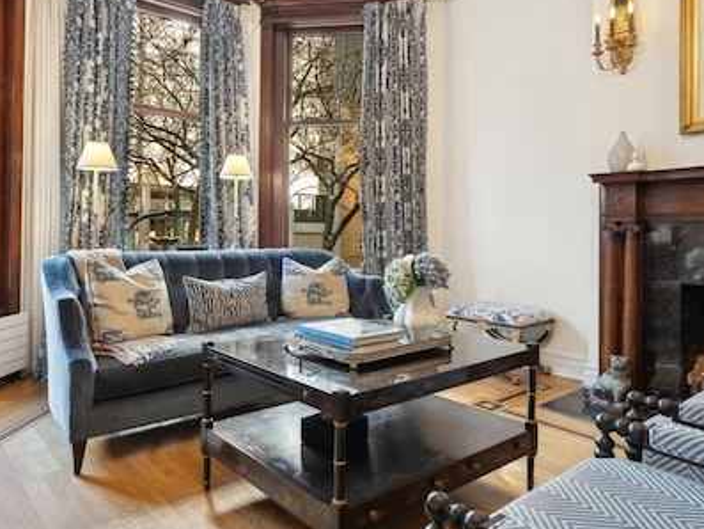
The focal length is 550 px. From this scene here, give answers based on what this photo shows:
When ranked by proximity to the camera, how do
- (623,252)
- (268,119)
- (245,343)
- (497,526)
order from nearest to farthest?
(497,526), (245,343), (623,252), (268,119)

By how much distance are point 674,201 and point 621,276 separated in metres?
0.48

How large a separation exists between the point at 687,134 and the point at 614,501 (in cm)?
256

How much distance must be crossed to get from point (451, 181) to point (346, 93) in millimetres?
1216

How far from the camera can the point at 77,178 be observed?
353 centimetres

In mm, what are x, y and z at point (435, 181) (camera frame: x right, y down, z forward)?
(669, -682, 4586)

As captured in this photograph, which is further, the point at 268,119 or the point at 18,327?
the point at 268,119

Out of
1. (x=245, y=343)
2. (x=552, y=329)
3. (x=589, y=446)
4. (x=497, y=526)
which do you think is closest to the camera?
(x=497, y=526)

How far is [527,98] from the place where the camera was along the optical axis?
13.2ft

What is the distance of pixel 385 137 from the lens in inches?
176

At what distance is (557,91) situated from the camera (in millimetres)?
3857

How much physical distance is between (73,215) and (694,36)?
3.75 meters

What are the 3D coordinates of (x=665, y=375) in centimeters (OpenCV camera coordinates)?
(168, 59, 317)

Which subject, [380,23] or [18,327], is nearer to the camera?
[18,327]

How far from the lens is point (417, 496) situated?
177 centimetres

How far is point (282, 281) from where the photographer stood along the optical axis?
11.5 feet

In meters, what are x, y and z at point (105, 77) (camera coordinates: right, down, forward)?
(-1.70, -1.29, 3.63)

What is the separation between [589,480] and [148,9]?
432 centimetres

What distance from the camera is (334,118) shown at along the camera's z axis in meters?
4.83

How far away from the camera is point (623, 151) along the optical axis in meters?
3.17

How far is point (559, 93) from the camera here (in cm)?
385

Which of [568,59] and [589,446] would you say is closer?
[589,446]

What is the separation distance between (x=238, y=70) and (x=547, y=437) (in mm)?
3445
